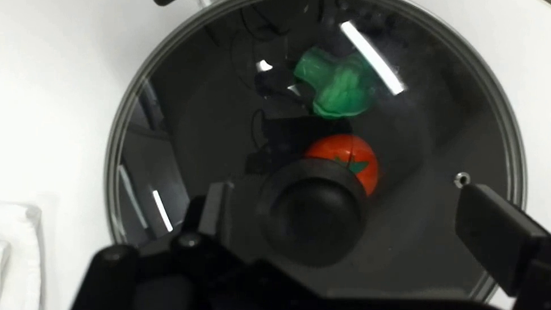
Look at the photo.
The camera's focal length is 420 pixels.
The distance between the lens and the toy tomato at pixel (354, 156) is 13 inches.
The Euclidean distance from the green toy vegetable at pixel (339, 83) to the toy tomato at pixel (354, 156) measures 2 inches.
Depth-wise, of the spot at (532, 292) and the green toy vegetable at pixel (339, 83), the nearer is the spot at (532, 292).
The estimated depth of the spot at (248, 118) from the camera is 14 inches.
Depth-wise, of the spot at (497, 224) and the spot at (333, 136), the nearer is the spot at (497, 224).
The spot at (80, 161) sits 14 inches from the camera.
